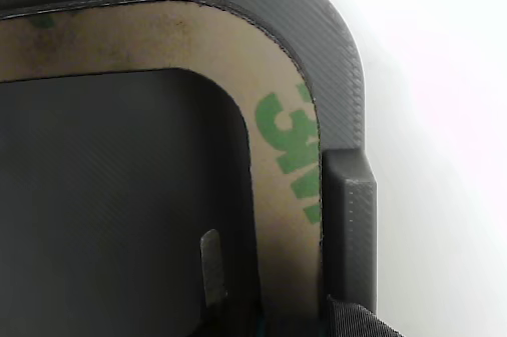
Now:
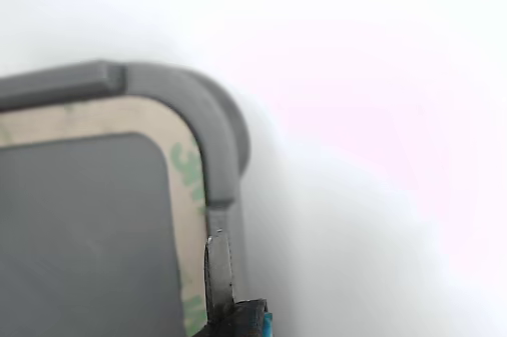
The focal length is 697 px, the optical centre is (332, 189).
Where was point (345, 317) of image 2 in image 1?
[435, 272]
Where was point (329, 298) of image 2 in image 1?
[418, 248]
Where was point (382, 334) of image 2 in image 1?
[476, 292]
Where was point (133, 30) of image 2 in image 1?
out of view
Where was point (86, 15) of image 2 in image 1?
out of view
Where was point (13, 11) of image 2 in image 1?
out of view
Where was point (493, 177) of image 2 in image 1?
out of view
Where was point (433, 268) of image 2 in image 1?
out of view
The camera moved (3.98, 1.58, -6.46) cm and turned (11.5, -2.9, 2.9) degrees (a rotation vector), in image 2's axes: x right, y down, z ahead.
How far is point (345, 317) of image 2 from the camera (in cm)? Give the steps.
In image 1: (435, 272)
Lens distortion: small
Without the rotation = (435, 272) rotated by (-11.5, 2.9, -2.9) degrees = (485, 414)
Shift in x = 485 - 345 = 140 px
Pixels from centre = 485 - 332 = 153 px
Depth = (focal length * move right - pixels from centre * move ahead) / shift = (697 * 3.98 - 153 * (-6.46)) / 140 = (2774.06 - (-988.38)) / 140 = 3762.44 / 140 = 26.9 cm
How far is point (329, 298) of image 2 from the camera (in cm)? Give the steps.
In image 1: (418, 248)
Lens distortion: small
Without the rotation = (418, 248) rotated by (-11.5, 2.9, -2.9) degrees = (465, 389)
Shift in x = 465 - 329 = 136 px
Pixels from centre = 465 - 332 = 133 px
Depth = (focal length * move right - pixels from centre * move ahead) / shift = (697 * 3.98 - 133 * (-6.46)) / 136 = (2774.06 - (-859.18)) / 136 = 3633.24 / 136 = 26.7 cm
